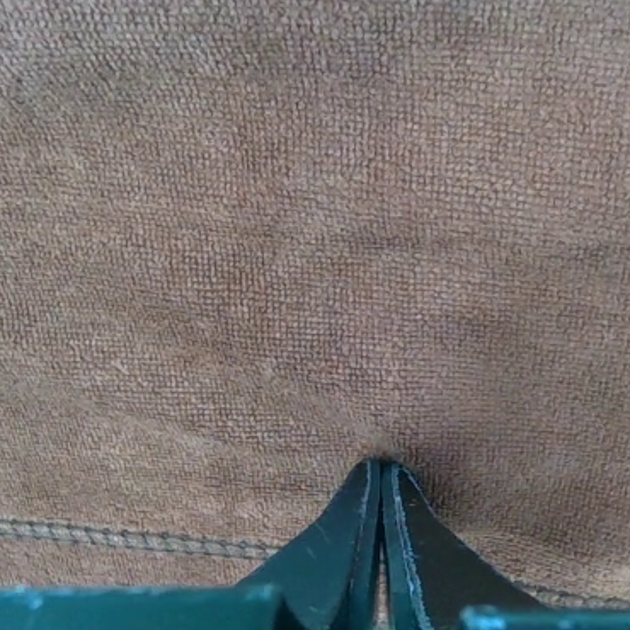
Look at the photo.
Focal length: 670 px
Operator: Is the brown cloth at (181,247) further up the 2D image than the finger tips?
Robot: Yes.
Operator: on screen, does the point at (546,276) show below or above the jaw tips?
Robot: Above.
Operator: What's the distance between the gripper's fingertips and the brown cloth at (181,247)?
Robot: Approximately 2.5 in.
